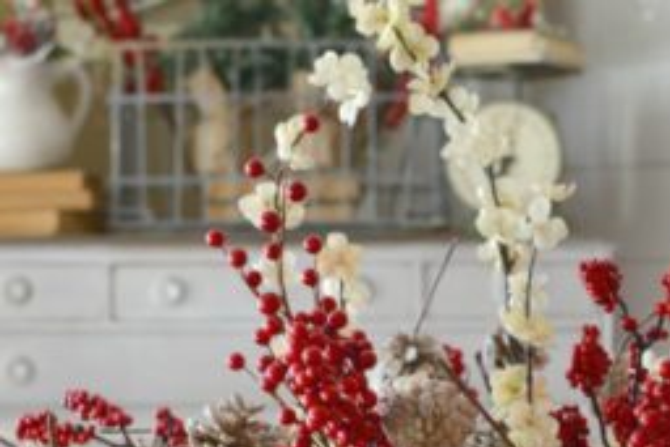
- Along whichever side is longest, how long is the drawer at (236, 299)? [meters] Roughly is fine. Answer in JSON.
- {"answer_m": 0.4}
